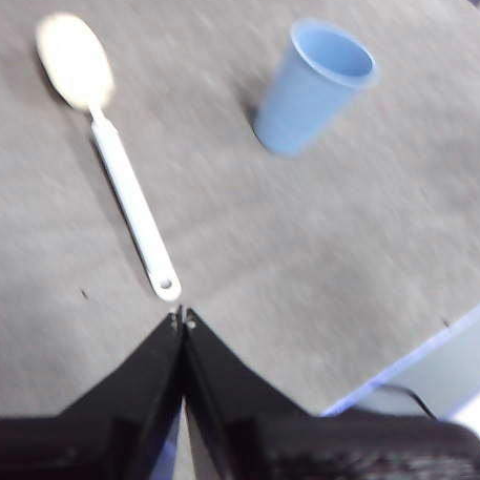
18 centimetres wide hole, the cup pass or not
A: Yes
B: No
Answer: A
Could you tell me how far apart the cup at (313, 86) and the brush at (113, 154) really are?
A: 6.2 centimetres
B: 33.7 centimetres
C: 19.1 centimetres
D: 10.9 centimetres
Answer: C
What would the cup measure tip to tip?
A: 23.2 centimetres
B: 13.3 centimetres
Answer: B
